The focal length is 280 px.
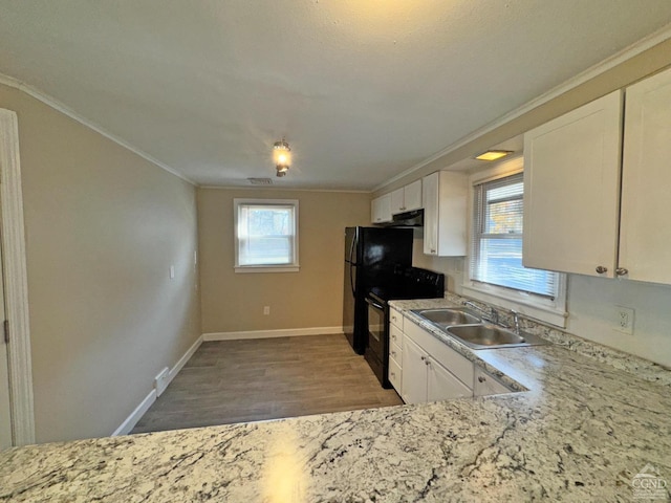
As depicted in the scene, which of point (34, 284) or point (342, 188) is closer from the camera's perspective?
point (34, 284)

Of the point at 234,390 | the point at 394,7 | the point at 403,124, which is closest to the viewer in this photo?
the point at 394,7

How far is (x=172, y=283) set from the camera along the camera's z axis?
3111mm

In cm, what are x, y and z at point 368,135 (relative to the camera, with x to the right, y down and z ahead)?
(25, -88, 209)

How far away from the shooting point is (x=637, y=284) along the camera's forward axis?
1.30 meters

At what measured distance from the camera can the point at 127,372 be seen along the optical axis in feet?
7.25

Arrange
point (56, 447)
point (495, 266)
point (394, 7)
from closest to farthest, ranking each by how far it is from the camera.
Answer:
1. point (56, 447)
2. point (394, 7)
3. point (495, 266)

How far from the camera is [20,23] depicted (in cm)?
100

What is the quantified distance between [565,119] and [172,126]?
2325mm

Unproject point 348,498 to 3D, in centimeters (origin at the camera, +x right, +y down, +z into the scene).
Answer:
(3, 55, 62)

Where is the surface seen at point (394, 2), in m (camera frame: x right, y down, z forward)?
(0.19, -0.82, 0.91)

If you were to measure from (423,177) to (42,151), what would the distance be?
2834 mm

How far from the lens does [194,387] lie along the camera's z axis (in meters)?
2.89

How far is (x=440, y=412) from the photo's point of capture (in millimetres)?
948

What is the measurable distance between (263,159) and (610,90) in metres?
2.45

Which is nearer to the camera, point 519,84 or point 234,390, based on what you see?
point 519,84

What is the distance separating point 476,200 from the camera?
253 cm

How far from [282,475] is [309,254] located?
3.77 m

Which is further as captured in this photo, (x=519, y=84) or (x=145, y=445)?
(x=519, y=84)

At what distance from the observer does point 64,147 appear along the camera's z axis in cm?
162

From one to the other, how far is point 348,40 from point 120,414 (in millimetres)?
2861

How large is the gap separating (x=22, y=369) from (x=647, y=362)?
2941mm

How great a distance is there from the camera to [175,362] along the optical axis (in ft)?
10.4
